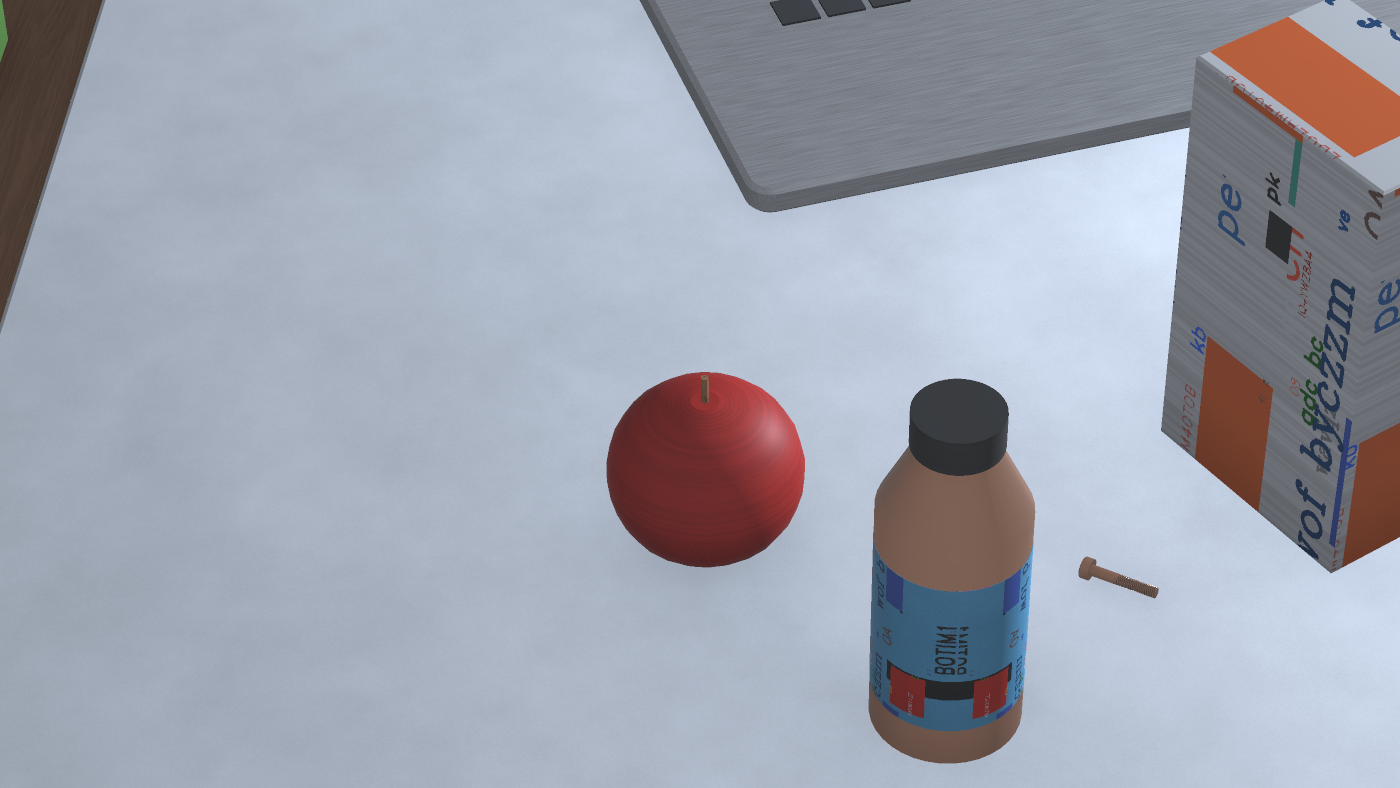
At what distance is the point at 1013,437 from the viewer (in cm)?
133.0

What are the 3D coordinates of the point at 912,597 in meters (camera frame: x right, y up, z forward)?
(0.066, -0.063, 1.168)

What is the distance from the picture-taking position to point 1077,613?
1.26 m

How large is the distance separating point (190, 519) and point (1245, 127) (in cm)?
38.3

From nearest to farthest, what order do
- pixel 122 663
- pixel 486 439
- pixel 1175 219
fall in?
1. pixel 122 663
2. pixel 486 439
3. pixel 1175 219

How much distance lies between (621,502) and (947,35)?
0.32m

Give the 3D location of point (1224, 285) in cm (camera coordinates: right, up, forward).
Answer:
(17.5, 3.6, 126.2)

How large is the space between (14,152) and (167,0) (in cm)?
136.5

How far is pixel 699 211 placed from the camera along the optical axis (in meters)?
1.43

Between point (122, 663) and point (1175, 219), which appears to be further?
point (1175, 219)

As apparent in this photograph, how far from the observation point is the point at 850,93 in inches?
57.62

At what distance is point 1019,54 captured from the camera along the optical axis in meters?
1.48

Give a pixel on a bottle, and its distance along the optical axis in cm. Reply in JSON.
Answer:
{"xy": [951, 581], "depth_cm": 115.8}

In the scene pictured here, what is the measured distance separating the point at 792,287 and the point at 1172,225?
147mm

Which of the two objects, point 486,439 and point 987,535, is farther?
point 486,439

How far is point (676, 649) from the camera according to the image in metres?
1.25

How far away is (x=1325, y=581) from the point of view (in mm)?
1273

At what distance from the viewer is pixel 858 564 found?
50.45 inches
